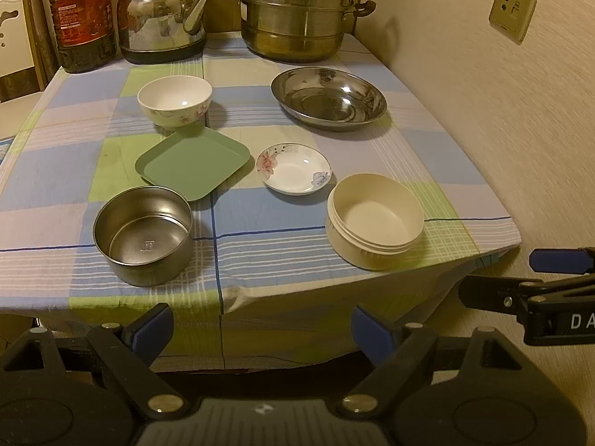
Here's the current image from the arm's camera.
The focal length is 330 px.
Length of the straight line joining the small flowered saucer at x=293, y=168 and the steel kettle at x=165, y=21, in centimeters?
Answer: Roughly 49.8cm.
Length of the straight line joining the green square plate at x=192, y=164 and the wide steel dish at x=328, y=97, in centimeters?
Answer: Roughly 31.8cm.
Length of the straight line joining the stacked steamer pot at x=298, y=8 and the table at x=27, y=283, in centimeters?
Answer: Roughly 70.6cm.
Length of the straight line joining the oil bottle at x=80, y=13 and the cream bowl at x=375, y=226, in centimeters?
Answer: Roughly 75.9cm.
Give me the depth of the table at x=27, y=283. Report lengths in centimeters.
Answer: Roughly 33.0cm.
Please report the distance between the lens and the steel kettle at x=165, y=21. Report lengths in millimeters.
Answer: About 633mm from the camera.
